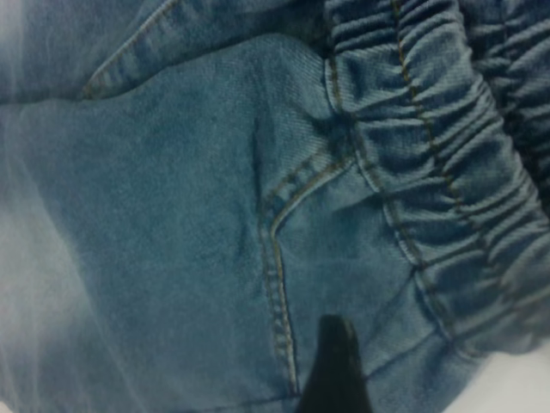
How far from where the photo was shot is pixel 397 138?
0.15 m

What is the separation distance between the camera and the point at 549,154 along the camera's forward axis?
0.462 ft

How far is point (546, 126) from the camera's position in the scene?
140 millimetres
